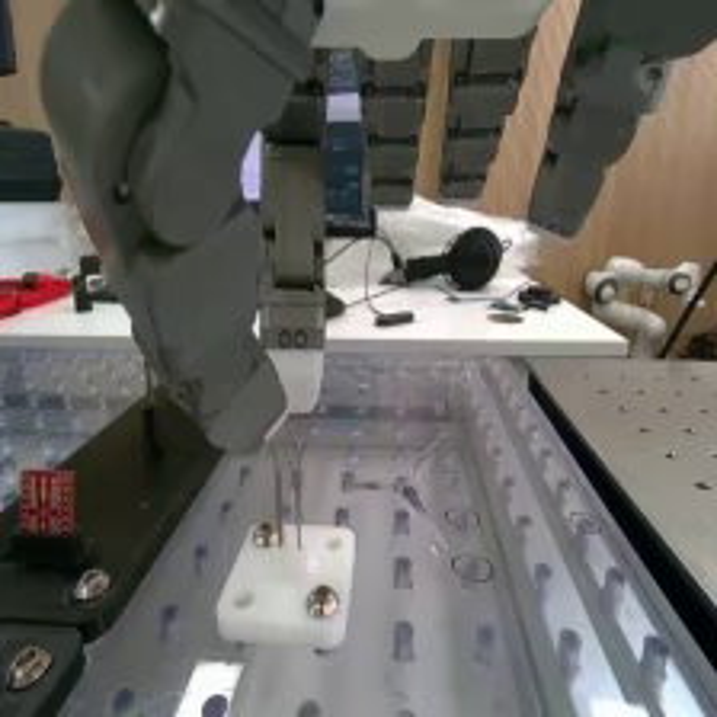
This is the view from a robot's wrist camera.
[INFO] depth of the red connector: 15.3cm
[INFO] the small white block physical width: 4.0cm
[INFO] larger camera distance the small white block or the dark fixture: The dark fixture
